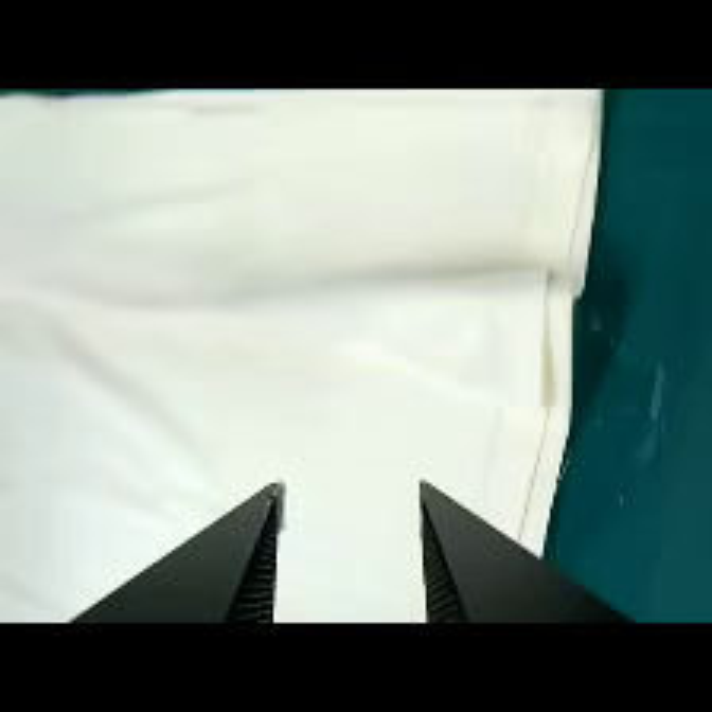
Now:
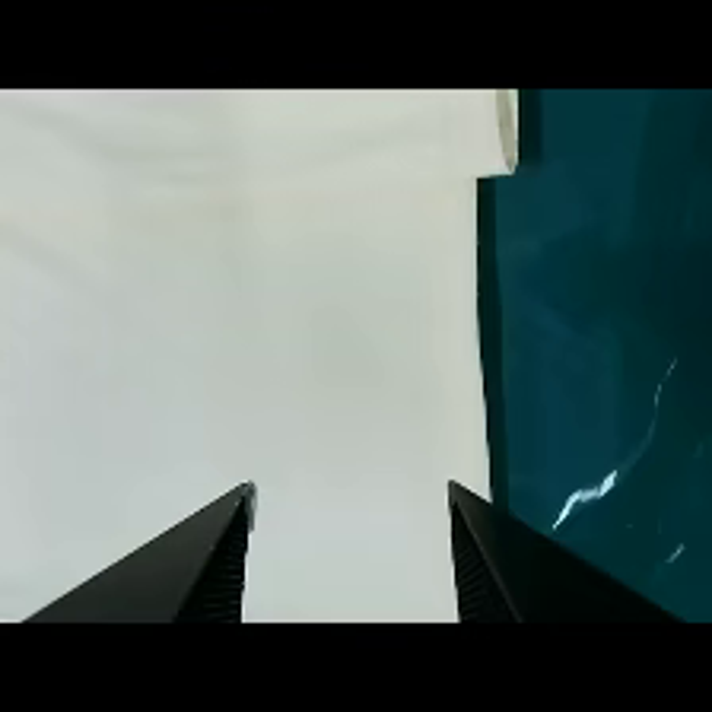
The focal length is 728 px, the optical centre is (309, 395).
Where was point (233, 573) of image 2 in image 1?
on the gripper
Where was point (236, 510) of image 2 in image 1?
on the gripper
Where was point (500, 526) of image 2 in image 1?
on the gripper
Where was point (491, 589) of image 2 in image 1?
on the gripper
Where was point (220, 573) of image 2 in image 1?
on the gripper
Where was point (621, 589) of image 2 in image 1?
on the gripper
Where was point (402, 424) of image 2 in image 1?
out of view
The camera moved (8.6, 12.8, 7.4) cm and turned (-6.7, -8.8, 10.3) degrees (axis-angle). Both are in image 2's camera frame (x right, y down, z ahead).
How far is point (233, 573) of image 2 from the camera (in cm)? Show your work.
In image 1: it moves with the camera, so can't triangulate
Depth by eye ≈ 15.2 cm
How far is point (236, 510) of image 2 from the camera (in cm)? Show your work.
In image 1: it moves with the camera, so can't triangulate
Depth by eye ≈ 14.9 cm
